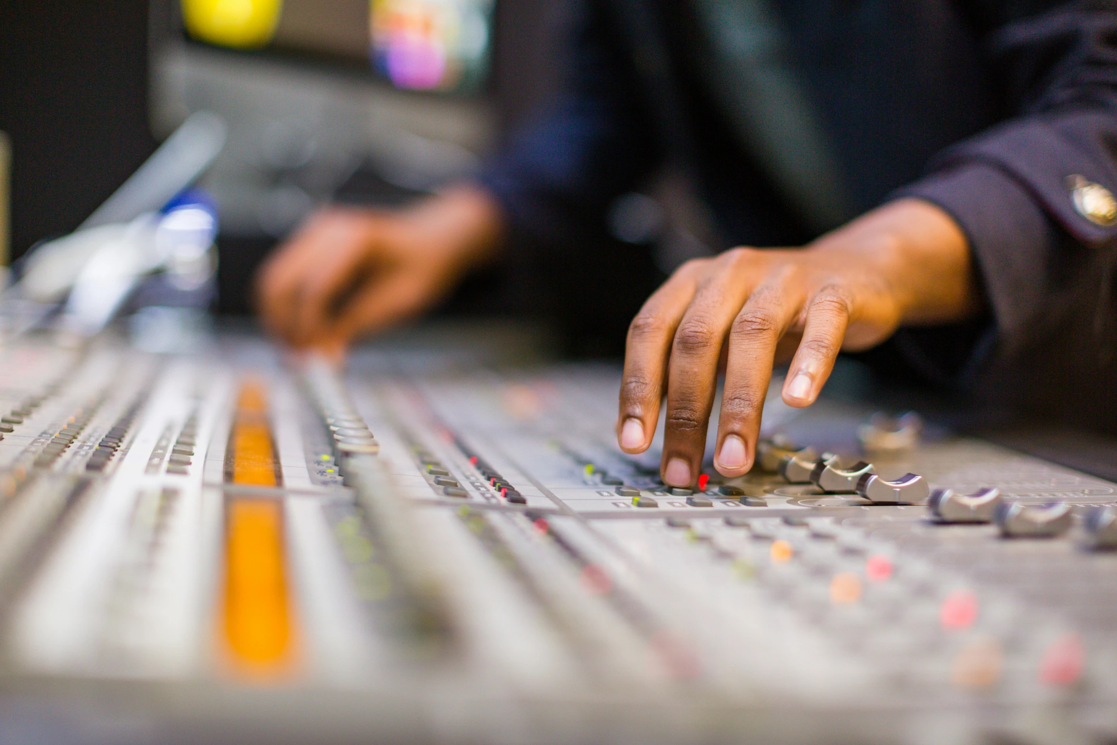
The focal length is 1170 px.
Tell me how far into the scene the silver knob cap seen at <964, 505> sits, measured from the camera. Give it in inches.
13.3 inches
Work out how long the silver knob cap seen at <964, 505> is. Give it in inches.
0.9 inches
